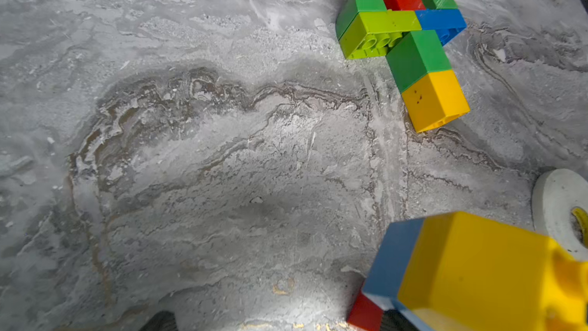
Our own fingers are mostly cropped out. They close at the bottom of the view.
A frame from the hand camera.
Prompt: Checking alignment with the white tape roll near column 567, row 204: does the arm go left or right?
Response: Right, as far as I can tell.

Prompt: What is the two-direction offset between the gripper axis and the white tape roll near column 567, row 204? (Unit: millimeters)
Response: The gripper should go 303 mm right and 58 mm down.

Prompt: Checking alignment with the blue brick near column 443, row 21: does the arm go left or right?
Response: Right, as far as I can tell.

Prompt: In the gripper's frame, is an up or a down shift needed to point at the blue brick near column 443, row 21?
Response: In the gripper frame, pointing straight at the blue brick near column 443, row 21 requires the gripper to move up.

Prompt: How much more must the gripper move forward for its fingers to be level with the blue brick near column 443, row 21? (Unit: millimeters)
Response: That'd be 218 mm.

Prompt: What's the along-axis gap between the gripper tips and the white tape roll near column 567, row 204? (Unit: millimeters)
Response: That'd be 172 mm.

